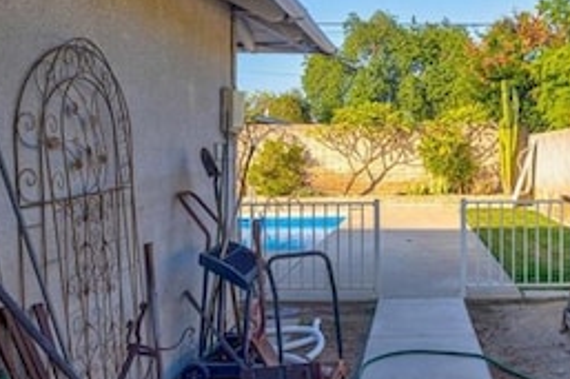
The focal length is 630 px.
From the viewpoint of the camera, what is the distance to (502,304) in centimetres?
625

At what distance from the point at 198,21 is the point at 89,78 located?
77.8 inches

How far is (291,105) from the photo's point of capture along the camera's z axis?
22941mm

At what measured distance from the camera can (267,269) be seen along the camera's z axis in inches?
185

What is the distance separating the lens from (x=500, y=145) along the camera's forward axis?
50.7 ft

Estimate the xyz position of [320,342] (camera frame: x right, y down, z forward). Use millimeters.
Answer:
(330, 1220, 5154)

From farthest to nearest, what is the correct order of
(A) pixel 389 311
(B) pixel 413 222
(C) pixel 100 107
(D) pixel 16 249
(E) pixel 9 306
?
(B) pixel 413 222 > (A) pixel 389 311 > (C) pixel 100 107 > (D) pixel 16 249 > (E) pixel 9 306

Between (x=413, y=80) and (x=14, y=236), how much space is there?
23801mm

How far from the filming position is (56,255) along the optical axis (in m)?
3.35

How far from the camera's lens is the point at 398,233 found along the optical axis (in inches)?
402

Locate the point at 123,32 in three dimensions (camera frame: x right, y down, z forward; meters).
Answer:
(-0.90, -0.94, 3.97)

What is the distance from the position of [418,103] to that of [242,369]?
21.6 m

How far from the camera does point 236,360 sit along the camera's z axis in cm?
461

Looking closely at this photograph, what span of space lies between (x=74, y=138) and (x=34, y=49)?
545 mm

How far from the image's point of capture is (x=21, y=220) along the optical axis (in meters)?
2.98

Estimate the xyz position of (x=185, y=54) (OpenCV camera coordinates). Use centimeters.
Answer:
(-71, -105, 509)

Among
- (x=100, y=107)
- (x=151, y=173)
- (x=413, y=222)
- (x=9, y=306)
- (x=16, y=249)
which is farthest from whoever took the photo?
(x=413, y=222)

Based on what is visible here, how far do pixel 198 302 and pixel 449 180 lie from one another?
36.8 ft

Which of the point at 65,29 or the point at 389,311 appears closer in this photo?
the point at 65,29

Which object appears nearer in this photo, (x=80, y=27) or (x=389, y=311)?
(x=80, y=27)

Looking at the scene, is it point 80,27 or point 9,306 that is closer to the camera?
point 9,306

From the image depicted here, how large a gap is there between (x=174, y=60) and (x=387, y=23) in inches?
1016

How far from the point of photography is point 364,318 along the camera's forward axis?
6.18 metres
